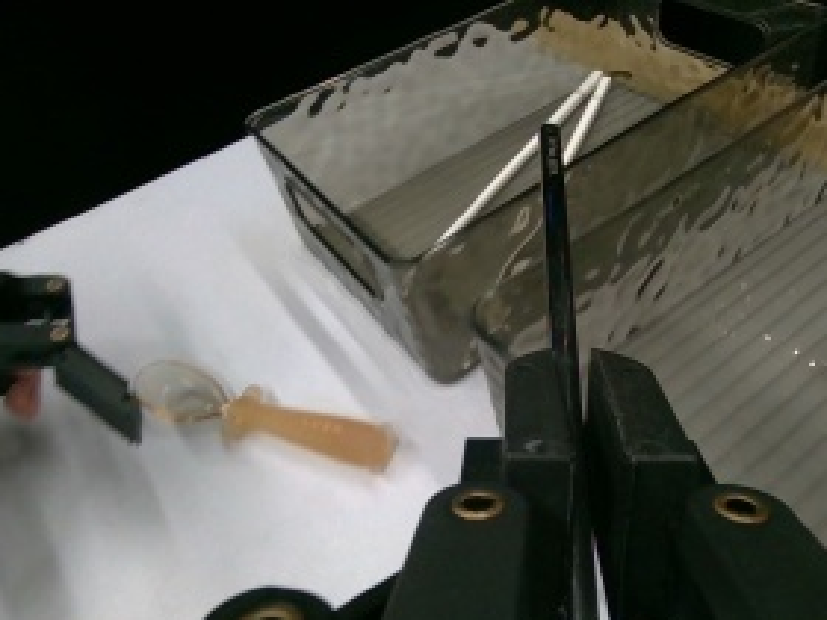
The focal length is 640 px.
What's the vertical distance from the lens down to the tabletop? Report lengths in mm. It's 229 millimeters up.
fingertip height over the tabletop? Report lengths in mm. The tips are 138 millimeters up.
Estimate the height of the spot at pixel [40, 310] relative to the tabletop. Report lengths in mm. Its height is 72 millimeters.
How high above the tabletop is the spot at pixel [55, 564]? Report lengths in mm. Its height is 0 millimeters.
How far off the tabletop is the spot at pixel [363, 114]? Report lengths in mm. It's 52 millimeters up.
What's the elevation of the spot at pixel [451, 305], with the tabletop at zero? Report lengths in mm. It's 45 millimeters up.
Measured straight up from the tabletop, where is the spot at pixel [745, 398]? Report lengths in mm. It's 0 millimeters up.
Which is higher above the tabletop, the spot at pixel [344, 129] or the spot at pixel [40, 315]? The spot at pixel [40, 315] is higher.
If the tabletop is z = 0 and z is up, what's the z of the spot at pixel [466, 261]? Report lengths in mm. It's 63 millimeters up.
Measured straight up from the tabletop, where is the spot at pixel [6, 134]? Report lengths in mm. It's 19 millimeters up.
